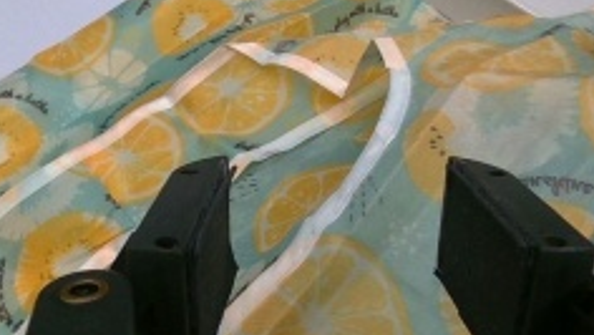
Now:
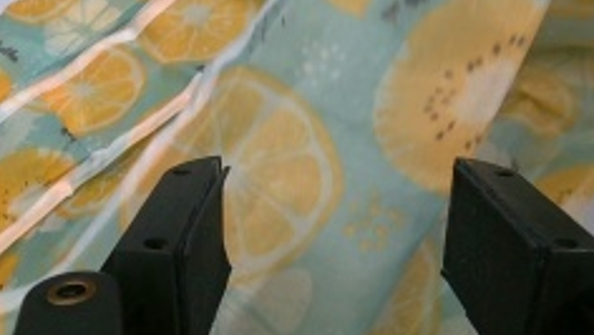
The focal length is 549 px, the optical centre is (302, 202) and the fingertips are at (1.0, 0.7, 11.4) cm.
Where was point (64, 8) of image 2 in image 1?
[91, 61]
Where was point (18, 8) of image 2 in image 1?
[46, 60]
